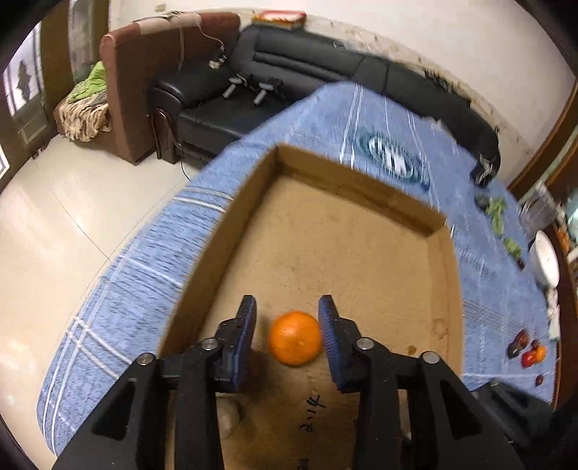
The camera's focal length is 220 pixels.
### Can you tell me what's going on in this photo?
A black gripper reaches into a shallow box on a cloth-covered surface, with a small round item between its fingers and seating in the background.

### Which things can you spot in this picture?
I can see a shallow brown box, a small round orange item, black gripper fingers, a patterned cloth, a dark couch and some small items on the right.

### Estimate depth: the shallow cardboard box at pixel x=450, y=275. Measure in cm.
Approximately 17.3 centimetres.

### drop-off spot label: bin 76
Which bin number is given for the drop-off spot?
The drop-off spot is labelled bin 76.

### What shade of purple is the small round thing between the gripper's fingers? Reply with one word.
Orange

